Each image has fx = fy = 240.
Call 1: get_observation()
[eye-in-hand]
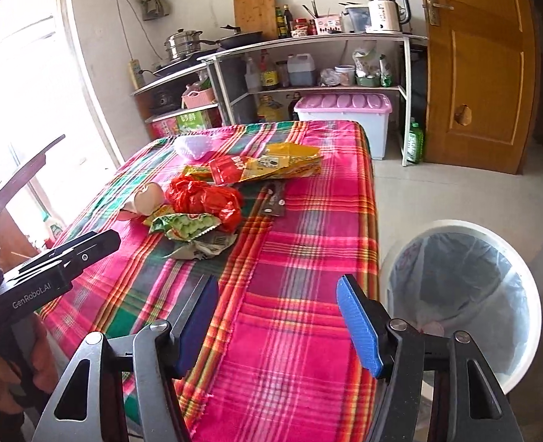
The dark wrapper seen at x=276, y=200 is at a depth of 27.7 cm.
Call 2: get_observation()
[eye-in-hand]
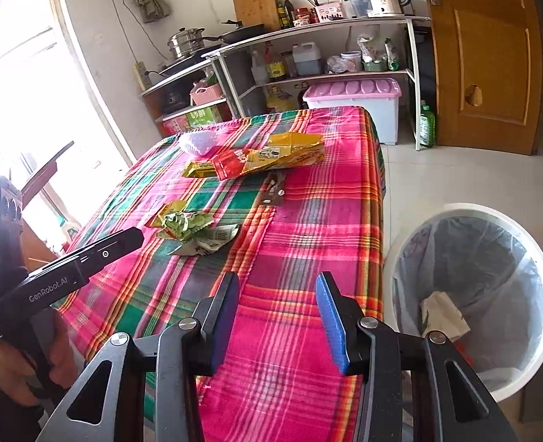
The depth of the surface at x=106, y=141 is 133.2 cm.
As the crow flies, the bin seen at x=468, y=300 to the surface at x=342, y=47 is 151.9 cm.
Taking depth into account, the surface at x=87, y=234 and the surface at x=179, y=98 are 139.4 cm apart.
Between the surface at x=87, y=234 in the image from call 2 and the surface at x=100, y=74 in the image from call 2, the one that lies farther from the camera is the surface at x=100, y=74 in the image from call 2.
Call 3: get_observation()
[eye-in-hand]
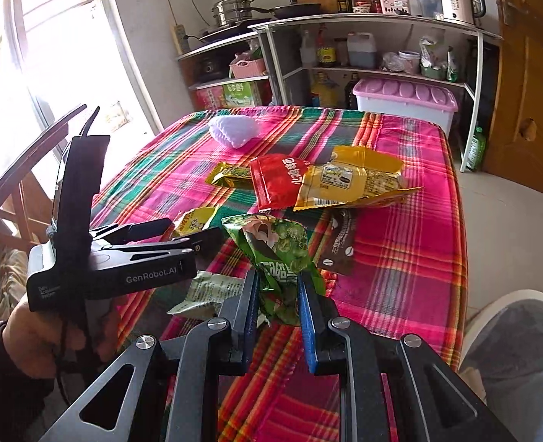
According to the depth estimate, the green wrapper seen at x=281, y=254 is 12.1 cm from the camera.
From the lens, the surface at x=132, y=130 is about 257.4 cm away.
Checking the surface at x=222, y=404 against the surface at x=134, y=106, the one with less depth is the surface at x=222, y=404.
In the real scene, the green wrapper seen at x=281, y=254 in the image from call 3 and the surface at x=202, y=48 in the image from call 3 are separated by 149.3 cm, point to point.
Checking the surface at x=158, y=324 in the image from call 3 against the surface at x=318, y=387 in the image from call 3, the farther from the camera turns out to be the surface at x=158, y=324 in the image from call 3.
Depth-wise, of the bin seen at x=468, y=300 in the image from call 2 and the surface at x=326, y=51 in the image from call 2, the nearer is the bin seen at x=468, y=300 in the image from call 2.
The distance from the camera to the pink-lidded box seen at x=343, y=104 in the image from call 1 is 110.9 cm.
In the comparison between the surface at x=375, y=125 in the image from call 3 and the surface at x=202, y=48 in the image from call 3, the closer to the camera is the surface at x=375, y=125 in the image from call 3.
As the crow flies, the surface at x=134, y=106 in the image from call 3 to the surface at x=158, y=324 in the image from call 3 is 165.7 cm.
